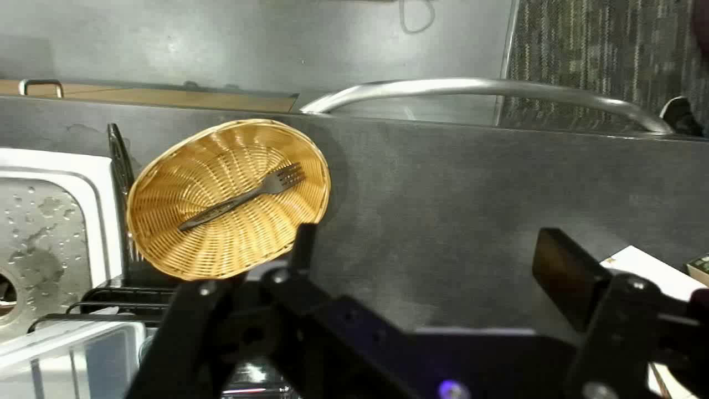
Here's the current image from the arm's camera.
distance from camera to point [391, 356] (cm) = 7.8
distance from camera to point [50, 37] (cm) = 121.2
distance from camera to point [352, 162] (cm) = 48.9
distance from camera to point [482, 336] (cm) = 9.6
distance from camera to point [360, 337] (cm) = 8.5
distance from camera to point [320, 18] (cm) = 122.6
